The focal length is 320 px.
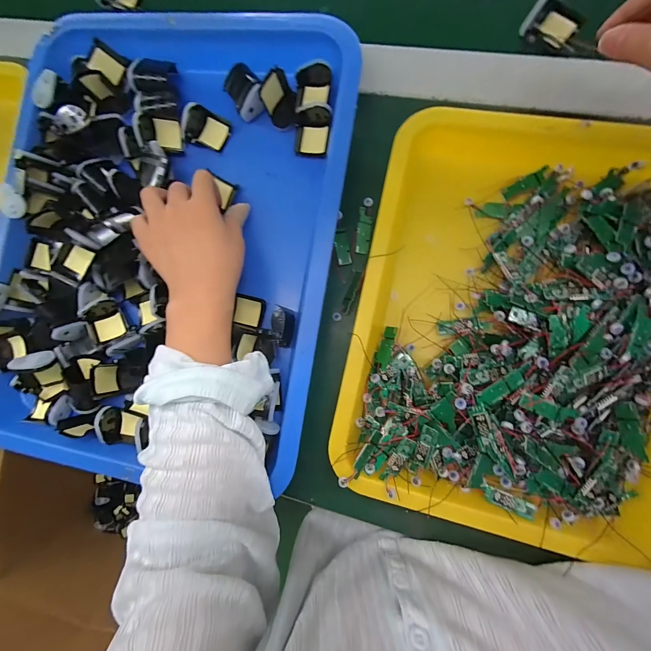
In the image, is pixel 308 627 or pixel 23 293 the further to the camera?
pixel 23 293

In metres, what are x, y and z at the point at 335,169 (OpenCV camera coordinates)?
(0.009, -0.134, 0.273)

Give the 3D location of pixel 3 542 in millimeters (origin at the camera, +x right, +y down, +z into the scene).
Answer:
(-766, 516, 755)

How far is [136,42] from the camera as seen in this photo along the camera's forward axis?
32.3 cm

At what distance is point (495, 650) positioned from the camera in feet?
0.63

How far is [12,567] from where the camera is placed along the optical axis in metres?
0.77

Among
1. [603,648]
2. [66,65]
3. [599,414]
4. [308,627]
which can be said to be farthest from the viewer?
[66,65]

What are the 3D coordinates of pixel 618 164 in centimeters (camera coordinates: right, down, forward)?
(24.2, -13.3, 26.2)

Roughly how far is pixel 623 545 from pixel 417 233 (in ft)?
0.95

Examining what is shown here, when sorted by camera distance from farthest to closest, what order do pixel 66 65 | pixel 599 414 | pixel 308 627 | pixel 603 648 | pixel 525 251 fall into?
pixel 66 65
pixel 525 251
pixel 599 414
pixel 308 627
pixel 603 648

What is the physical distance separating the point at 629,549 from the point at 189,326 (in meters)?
0.37

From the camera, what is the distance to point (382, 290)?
0.907 ft

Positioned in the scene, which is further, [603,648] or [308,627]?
[308,627]

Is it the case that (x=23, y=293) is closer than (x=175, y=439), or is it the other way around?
(x=175, y=439)

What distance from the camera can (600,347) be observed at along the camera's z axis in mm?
238

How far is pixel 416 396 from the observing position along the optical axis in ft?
0.88

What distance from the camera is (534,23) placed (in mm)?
289

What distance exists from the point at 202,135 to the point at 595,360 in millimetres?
406

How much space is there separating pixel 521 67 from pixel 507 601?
0.42m

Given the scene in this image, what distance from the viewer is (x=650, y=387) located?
0.24m

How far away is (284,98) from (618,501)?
451 mm

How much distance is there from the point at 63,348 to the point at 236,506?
242 millimetres

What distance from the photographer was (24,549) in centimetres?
79.5
